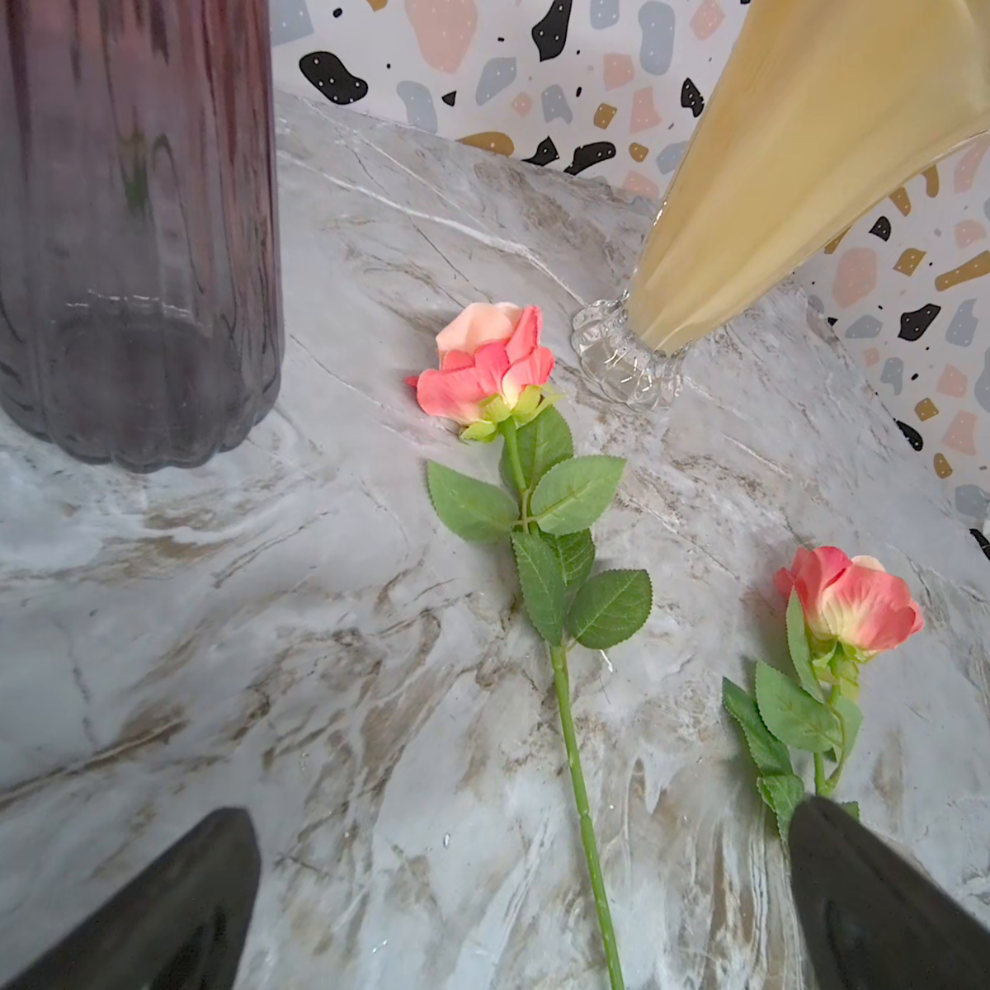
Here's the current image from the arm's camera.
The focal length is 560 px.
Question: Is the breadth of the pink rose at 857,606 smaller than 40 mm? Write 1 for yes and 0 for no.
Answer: 0

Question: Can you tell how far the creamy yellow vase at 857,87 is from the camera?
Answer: ~231 mm.

